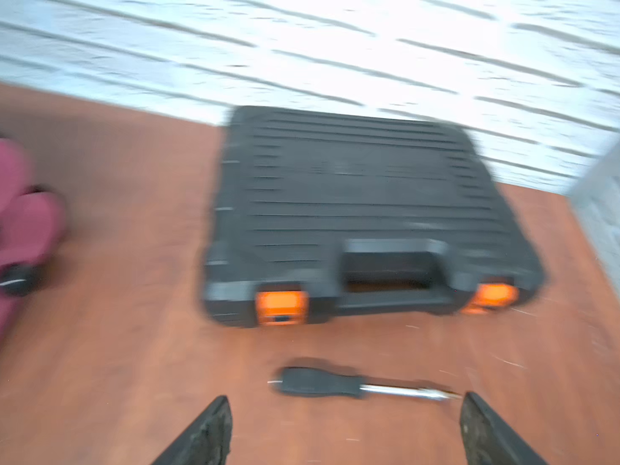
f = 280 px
Question: Given the gripper's current pointing direction, how far ahead of the fingertips is the black knob at (16, 280)? Tell me briefly.
Answer: Around 0.15 m forward.

Question: Lateral offset direction of the black knob at (16, 280) relative to the TCP: left or right? Tell me briefly.
Answer: From what I can see, left.

